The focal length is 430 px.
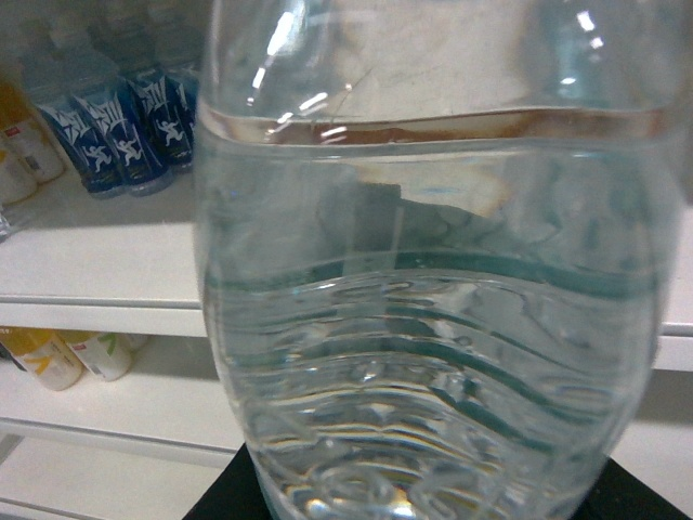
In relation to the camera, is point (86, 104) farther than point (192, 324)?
Yes

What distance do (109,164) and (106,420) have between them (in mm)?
408

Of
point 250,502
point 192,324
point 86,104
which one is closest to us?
point 250,502

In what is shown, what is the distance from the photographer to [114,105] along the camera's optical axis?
1.764 ft

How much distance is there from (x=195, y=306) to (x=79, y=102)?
1.152 ft

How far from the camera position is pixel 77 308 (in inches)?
17.21

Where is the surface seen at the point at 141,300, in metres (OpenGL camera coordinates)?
(-0.207, -0.028, -0.414)

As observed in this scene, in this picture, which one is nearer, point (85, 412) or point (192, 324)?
point (192, 324)

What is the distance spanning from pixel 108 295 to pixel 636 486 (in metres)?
0.466

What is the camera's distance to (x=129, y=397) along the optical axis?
72.2cm

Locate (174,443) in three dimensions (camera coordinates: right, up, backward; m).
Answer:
(-0.272, -0.258, -0.644)

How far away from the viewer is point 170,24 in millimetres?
516

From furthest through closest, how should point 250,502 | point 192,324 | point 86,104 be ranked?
1. point 86,104
2. point 192,324
3. point 250,502

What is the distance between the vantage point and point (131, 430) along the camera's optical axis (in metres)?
0.673

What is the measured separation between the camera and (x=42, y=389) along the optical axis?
772 mm

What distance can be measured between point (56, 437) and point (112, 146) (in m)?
0.498

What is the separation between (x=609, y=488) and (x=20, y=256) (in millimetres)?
665

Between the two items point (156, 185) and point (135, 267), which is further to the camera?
point (156, 185)

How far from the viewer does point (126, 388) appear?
2.411 feet

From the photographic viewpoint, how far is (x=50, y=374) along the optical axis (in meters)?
0.732

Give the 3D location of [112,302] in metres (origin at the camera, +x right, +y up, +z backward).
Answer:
(-0.243, -0.031, -0.427)

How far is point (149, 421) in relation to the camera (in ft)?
2.221

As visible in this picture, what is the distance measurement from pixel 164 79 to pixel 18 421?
2.061 feet
